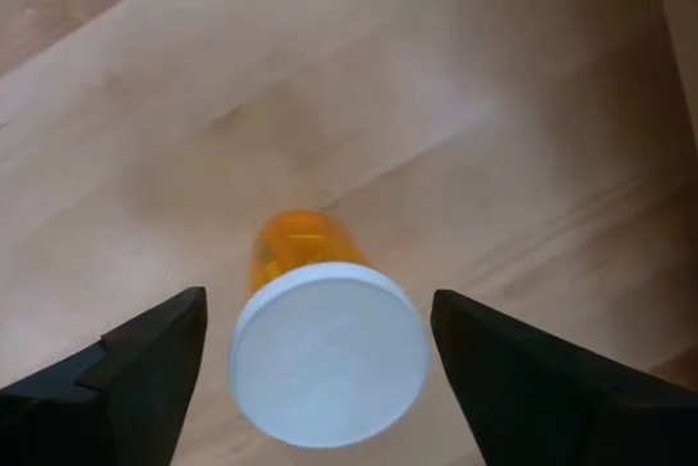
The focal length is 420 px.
How far from the camera would you say the white cap at <326, 348> is? Roughly is fine. It's about 9 centimetres away.
